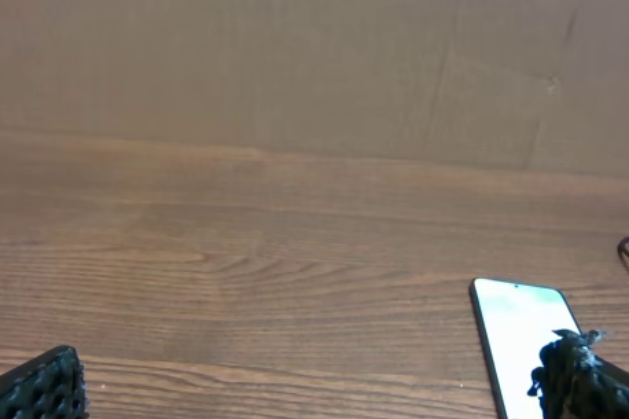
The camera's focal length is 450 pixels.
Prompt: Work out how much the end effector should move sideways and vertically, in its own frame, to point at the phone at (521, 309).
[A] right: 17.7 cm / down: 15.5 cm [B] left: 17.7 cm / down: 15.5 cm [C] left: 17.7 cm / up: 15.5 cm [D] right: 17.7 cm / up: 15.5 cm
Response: [A]

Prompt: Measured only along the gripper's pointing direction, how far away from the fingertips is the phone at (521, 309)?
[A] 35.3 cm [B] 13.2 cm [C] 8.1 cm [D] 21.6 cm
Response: [D]

